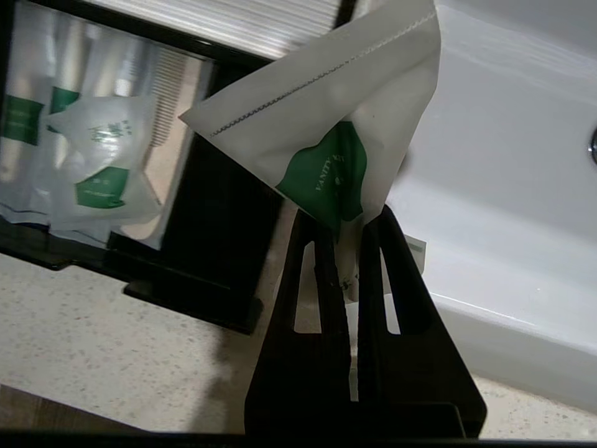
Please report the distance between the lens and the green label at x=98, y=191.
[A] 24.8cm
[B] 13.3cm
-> [A]
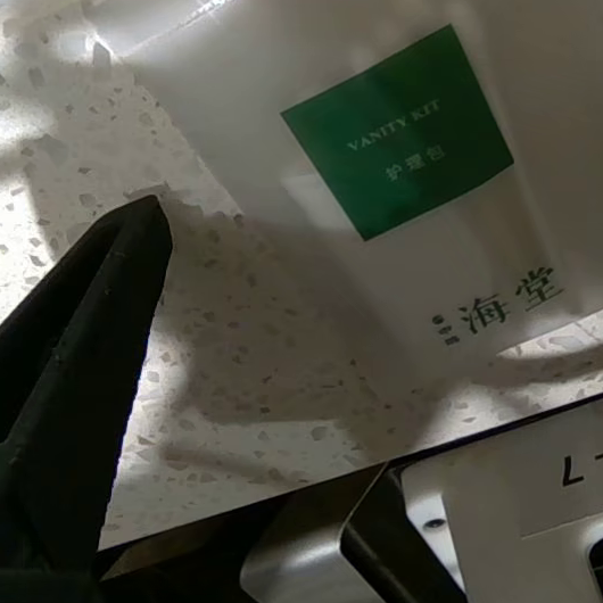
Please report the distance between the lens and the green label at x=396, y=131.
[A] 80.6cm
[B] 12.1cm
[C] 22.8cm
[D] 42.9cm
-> [B]
